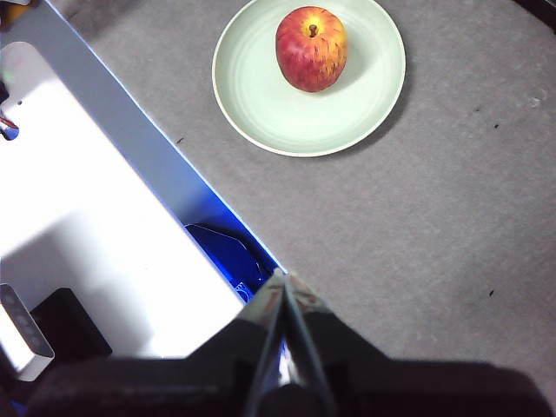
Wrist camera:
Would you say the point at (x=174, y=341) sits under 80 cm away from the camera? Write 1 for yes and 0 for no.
1
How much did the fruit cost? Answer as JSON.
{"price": null, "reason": "can't tell from the photo"}
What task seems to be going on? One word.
Manipulation
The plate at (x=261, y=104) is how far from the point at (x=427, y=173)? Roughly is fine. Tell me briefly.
19 cm or so.
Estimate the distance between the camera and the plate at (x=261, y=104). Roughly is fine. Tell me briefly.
43 cm.
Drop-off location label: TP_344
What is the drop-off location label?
The drop-off location label is TP_344.
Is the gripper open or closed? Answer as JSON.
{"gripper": "closed"}
